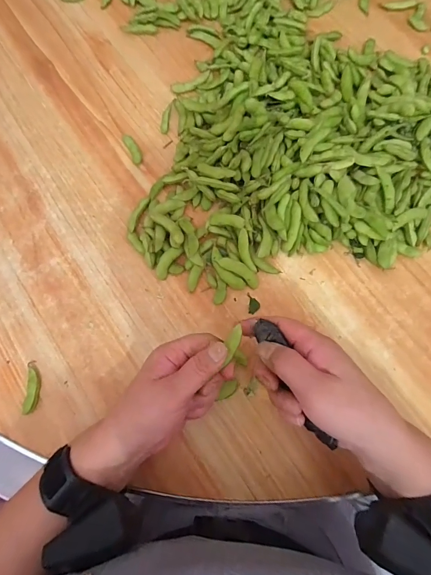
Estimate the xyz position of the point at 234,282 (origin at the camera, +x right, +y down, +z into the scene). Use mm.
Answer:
(21, -5, 366)

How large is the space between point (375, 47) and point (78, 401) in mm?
613

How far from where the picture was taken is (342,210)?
1.141ft

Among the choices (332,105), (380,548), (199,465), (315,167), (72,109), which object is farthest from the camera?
(72,109)

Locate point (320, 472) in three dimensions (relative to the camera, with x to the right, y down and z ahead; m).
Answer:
(0.102, 0.180, 0.314)

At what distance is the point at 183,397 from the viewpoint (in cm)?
24.5

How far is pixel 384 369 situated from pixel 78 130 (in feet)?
1.587

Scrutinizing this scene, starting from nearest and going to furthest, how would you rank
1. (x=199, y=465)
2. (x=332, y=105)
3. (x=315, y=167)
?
(x=199, y=465)
(x=315, y=167)
(x=332, y=105)

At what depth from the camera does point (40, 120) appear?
1.463 feet

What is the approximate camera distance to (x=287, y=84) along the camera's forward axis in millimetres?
403

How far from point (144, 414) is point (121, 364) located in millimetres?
113

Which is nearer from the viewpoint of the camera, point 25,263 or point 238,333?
point 238,333

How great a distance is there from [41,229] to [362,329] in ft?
1.311

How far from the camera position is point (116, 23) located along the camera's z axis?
0.494m

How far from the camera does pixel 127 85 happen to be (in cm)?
46.1

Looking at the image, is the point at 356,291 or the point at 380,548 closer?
the point at 380,548

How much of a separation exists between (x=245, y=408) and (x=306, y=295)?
0.141m

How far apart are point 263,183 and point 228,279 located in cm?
11.8

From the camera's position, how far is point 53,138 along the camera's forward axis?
1.435ft

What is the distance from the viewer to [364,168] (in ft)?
1.248

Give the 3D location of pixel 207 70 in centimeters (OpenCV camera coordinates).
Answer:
(-1.1, -30.5, 45.3)

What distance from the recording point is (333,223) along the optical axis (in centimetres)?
35.9

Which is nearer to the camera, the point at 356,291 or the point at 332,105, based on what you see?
the point at 356,291
